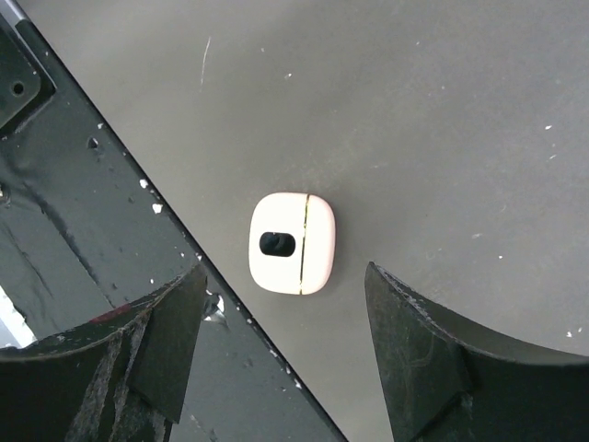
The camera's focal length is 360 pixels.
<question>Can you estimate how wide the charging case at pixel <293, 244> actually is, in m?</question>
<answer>It measures about 0.04 meters.</answer>
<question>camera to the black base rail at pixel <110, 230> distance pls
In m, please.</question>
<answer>Its depth is about 0.22 meters.</answer>
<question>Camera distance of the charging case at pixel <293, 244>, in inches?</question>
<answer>Somewhere near 7 inches.</answer>
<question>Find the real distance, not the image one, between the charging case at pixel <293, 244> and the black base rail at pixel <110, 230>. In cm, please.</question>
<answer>Best guess: 11 centimeters.</answer>
